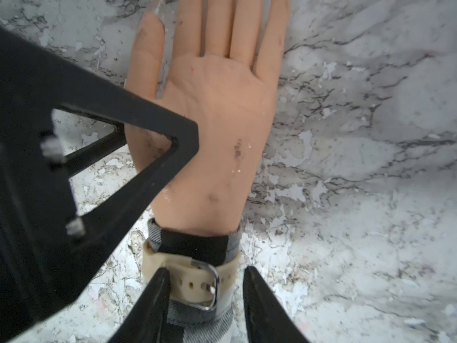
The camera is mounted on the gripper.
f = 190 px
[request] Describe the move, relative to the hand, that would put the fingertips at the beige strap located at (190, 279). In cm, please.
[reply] Left by 0.6 centimetres, up by 0.3 centimetres, back by 0.2 centimetres
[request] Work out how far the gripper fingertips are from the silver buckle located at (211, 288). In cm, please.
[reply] About 0.6 centimetres
